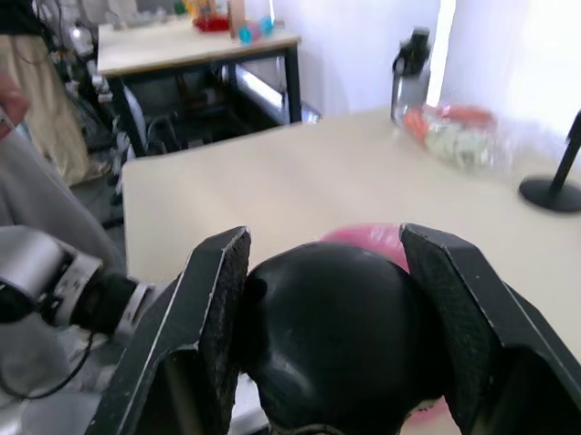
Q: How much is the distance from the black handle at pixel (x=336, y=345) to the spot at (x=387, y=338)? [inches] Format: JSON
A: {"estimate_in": 0.4}
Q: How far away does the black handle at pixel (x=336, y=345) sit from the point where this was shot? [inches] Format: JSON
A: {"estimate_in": 2.6}
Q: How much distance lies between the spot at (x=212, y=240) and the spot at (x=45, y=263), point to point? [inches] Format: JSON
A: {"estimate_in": 12.8}
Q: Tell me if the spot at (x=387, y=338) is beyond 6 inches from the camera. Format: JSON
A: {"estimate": false}
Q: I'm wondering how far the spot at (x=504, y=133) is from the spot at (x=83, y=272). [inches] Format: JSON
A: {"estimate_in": 26.5}
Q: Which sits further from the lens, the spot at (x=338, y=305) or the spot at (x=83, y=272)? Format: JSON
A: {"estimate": "spot at (x=83, y=272)"}
